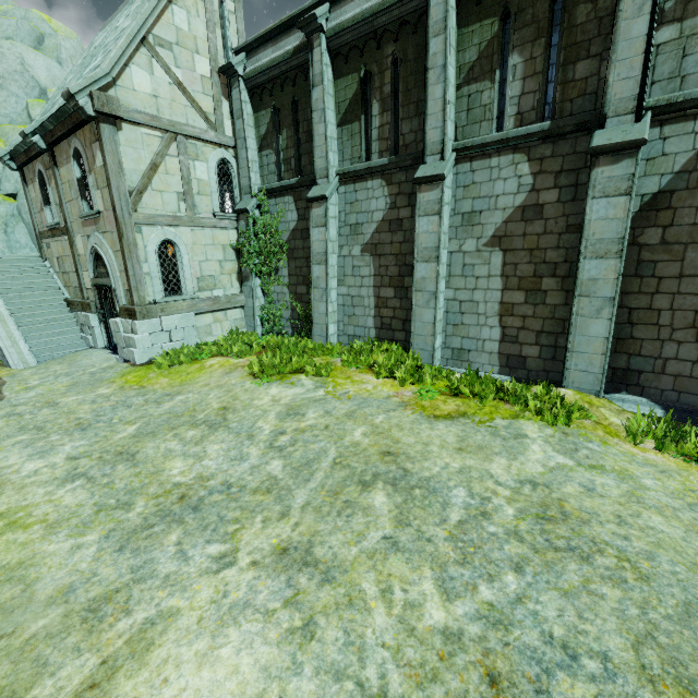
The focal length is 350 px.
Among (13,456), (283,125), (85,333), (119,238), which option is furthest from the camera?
(85,333)

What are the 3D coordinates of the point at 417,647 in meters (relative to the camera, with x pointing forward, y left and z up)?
(2.64, -0.51, -2.25)

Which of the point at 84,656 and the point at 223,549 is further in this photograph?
the point at 223,549

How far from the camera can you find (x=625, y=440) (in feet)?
19.3

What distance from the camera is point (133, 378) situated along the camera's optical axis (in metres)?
10.1

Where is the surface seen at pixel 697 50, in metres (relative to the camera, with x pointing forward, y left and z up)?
(6.11, -6.10, 5.22)

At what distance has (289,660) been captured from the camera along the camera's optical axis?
8.50 feet

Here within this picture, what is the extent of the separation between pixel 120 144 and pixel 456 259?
10.1 meters

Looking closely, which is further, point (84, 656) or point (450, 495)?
point (450, 495)

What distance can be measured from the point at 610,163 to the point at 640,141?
0.50 metres

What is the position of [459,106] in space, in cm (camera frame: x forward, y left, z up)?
(852, -270, 592)

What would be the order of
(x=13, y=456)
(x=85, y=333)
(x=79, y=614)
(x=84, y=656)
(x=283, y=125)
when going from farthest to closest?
(x=85, y=333)
(x=283, y=125)
(x=13, y=456)
(x=79, y=614)
(x=84, y=656)

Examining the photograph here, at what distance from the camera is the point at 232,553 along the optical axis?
12.5 ft

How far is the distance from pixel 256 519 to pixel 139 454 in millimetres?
3156

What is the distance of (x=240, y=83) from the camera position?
1198 cm

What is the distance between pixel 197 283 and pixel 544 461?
11769 millimetres

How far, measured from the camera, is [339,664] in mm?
2545

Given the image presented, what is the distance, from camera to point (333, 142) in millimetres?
10602

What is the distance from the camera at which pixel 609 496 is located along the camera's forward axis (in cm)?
418

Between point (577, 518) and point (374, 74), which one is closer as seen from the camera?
point (577, 518)

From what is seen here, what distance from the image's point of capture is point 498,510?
3973mm

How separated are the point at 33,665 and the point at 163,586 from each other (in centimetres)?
101

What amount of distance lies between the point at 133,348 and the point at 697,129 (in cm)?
1420
